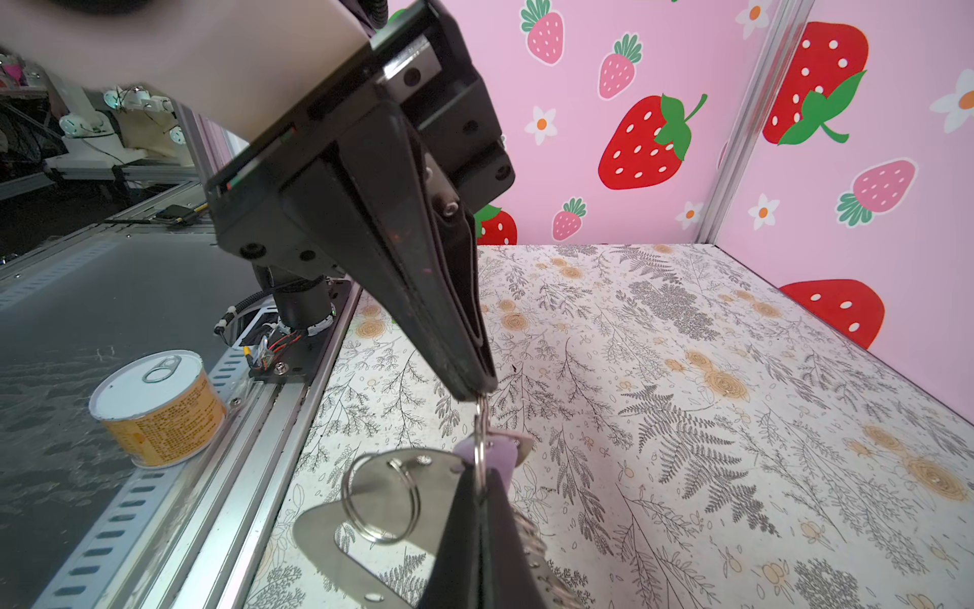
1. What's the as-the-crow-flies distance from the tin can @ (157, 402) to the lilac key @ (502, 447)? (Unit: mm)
330
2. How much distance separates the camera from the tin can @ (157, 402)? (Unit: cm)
28.0
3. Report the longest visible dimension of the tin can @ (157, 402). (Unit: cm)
9.7
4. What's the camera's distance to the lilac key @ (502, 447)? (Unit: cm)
9.8
